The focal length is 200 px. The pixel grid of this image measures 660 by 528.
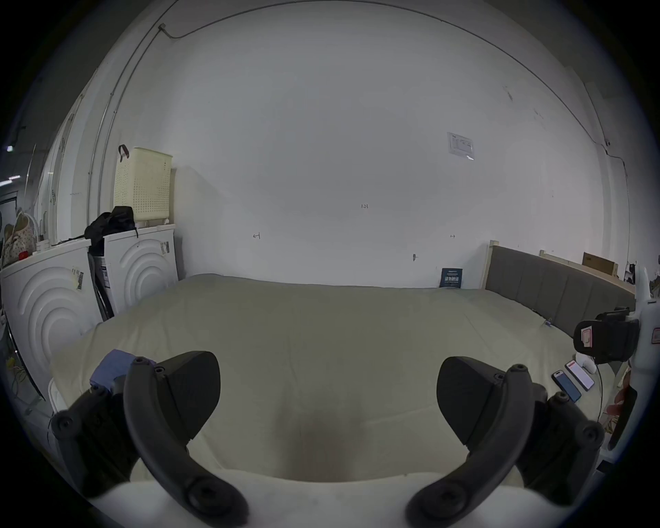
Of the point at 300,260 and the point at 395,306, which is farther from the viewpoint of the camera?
the point at 300,260

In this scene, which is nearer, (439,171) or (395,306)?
(395,306)

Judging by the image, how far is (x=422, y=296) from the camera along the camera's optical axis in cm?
96.4

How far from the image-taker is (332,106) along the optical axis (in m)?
0.94

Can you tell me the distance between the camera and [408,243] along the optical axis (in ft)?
3.69

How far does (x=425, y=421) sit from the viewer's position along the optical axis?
0.924 ft

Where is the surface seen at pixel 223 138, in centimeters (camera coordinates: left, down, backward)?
(70.3, -83.2, -98.3)

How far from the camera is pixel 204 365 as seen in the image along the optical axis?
6.9 cm

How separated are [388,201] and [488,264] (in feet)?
2.76

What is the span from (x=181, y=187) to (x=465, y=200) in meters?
1.97

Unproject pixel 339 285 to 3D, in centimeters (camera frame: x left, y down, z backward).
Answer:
(-5.4, 12.1, -111.9)

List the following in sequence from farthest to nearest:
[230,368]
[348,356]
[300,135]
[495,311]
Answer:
[300,135]
[495,311]
[348,356]
[230,368]

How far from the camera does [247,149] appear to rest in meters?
1.00

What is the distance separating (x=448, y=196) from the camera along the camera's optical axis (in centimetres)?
105.3

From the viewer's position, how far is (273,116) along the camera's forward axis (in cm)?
95.2

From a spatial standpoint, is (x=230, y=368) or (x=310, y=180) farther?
(x=310, y=180)

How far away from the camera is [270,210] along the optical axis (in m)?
1.09

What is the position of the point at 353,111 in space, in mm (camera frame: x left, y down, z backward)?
(-143, -936, -942)

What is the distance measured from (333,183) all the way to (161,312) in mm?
1085

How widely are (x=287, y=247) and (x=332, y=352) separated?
75.8 centimetres

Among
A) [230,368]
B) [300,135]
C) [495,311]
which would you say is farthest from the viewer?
[300,135]

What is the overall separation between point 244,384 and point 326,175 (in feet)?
3.46

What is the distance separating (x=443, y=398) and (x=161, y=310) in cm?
95.7
